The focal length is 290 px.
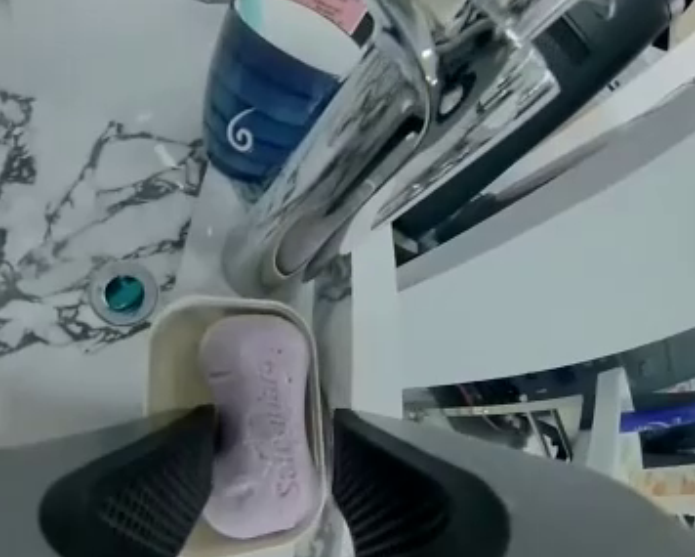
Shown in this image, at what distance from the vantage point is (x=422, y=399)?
845 mm

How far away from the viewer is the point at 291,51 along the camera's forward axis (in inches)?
3.99

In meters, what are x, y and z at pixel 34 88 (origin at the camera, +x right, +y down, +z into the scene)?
(-0.332, -0.216, 0.172)

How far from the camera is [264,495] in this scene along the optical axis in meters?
0.09

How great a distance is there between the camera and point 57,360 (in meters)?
0.16

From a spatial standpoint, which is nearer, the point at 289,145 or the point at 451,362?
the point at 289,145

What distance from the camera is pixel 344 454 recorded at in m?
0.09

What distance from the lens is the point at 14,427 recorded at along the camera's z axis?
0.12m

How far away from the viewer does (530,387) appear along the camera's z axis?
0.70 m

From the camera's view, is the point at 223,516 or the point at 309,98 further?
the point at 309,98

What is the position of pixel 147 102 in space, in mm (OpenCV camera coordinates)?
(-205, -192, 238)

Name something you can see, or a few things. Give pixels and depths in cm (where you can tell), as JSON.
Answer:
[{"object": "blue cup", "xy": [270, 100], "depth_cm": 11.7}, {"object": "drain", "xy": [125, 290], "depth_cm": 21.1}, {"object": "cream soap dish", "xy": [170, 362]}, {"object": "chrome tap", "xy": [371, 108]}]

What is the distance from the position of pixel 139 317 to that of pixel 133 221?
96 millimetres

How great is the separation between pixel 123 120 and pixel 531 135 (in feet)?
2.35

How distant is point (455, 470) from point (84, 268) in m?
0.29

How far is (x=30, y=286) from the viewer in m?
0.16

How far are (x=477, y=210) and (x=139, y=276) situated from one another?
1.14 m

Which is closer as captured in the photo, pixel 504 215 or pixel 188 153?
pixel 188 153
